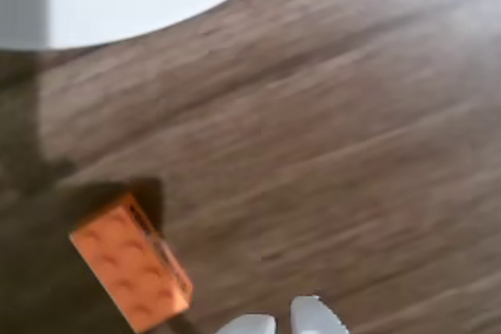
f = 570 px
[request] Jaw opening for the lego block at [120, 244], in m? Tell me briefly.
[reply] The lego block at [120, 244] measures 0.021 metres across.
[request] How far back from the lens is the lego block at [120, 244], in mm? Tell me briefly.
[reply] The camera sees the lego block at [120, 244] at a depth of 157 millimetres.
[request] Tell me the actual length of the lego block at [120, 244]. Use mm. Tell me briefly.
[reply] The span of the lego block at [120, 244] along its longest direction is 36 millimetres.
